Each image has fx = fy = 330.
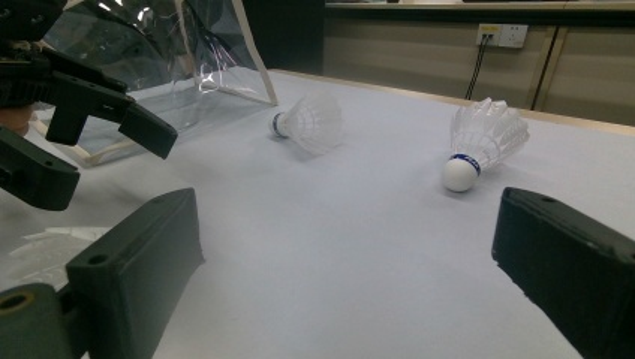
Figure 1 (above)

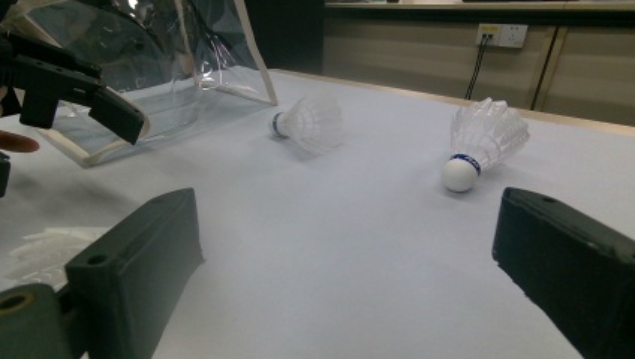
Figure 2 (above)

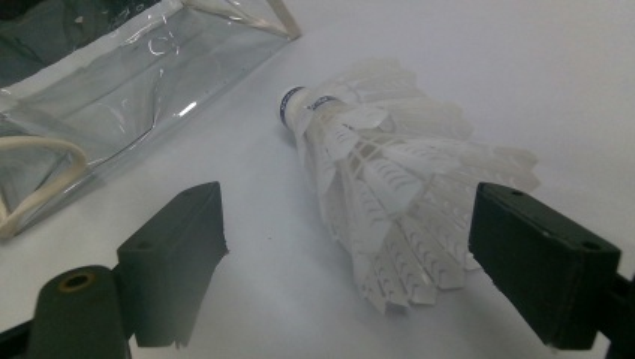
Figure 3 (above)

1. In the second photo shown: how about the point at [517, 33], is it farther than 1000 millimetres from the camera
yes
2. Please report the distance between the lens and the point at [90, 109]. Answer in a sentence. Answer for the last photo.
It's 276 millimetres away.
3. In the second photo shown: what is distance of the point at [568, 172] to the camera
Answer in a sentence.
The camera is 274 millimetres from the point at [568, 172].
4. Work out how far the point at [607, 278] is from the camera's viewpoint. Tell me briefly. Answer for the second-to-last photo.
Around 62 millimetres.
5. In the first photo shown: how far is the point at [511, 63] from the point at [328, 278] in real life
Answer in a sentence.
I'd say 1449 millimetres.
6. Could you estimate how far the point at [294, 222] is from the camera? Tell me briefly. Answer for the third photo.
About 152 millimetres.
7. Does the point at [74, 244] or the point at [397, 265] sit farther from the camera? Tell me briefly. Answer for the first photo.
Farther: the point at [397, 265]
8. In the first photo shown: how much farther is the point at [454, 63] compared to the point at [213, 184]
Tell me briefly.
Approximately 1130 millimetres.
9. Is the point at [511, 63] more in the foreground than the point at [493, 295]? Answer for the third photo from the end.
no
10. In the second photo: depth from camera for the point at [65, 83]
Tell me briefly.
Somewhere near 218 millimetres.
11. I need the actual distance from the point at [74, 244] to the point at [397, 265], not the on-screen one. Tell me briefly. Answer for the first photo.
About 164 millimetres.
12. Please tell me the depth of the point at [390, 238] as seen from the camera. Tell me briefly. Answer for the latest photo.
134 millimetres.
